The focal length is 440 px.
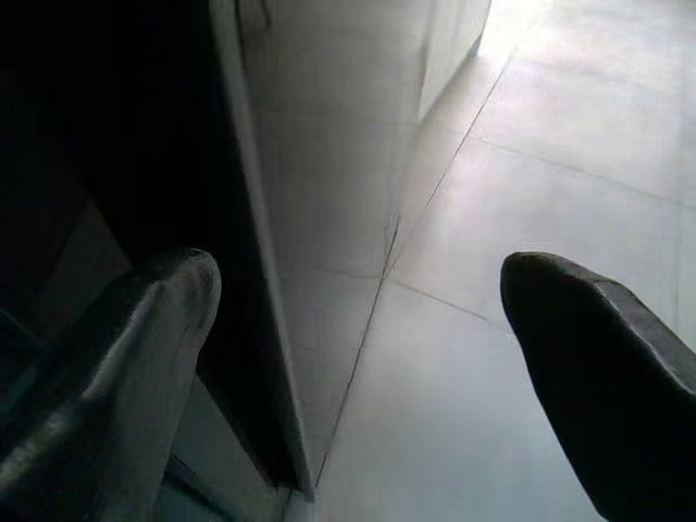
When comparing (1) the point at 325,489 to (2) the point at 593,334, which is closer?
(2) the point at 593,334

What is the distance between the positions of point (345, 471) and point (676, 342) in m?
0.787

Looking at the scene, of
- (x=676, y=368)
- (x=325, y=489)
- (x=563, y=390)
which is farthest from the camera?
(x=325, y=489)

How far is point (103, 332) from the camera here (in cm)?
6.5

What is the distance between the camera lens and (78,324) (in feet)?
0.219

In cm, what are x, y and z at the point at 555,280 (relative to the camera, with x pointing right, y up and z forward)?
(4.0, -0.5, 8.5)

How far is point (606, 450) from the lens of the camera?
0.226ft

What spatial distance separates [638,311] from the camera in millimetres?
69

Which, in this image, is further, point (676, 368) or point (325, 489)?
point (325, 489)

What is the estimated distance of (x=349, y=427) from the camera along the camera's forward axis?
2.635 feet

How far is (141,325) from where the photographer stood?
2.68 inches

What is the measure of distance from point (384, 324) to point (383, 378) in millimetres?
120

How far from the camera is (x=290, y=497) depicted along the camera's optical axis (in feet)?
2.407

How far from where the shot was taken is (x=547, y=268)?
88 millimetres

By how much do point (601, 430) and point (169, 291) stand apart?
7.5 cm

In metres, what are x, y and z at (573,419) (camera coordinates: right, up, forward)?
(0.039, -0.029, 0.077)

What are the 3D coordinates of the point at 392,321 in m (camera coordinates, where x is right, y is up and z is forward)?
(0.092, -0.139, 0.937)

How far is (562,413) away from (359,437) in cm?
77.3

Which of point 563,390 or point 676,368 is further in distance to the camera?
point 563,390

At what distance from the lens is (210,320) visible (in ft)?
0.332

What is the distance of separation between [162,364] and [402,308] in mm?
904

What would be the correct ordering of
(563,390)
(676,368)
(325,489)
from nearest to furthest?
1. (676,368)
2. (563,390)
3. (325,489)
